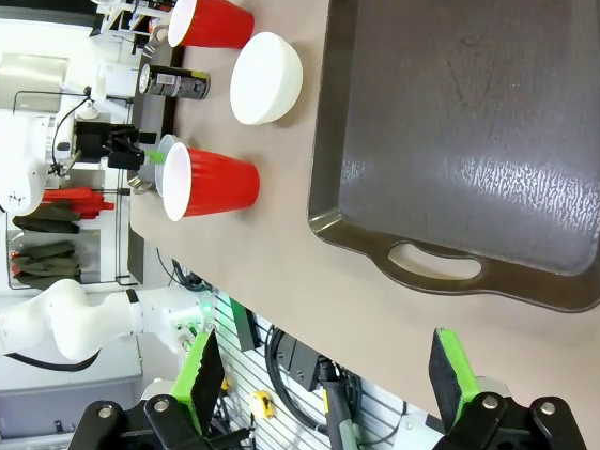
Measured from the camera, the spot at pixel 221,342 is 36.2 inches away.
The 3D distance between the spot at pixel 221,342 and the spot at pixel 375,407 comes to 19.2 inches.
The camera is separated from the spot at pixel 230,436 by 25.6 inches.
Checking the spot at pixel 375,407 against the spot at pixel 372,281, the farther from the camera turns out to be the spot at pixel 375,407.
The camera is separated from the spot at pixel 475,388 by 3.7 inches.
Measured from the camera, the spot at pixel 32,434 is 128.0 inches away.
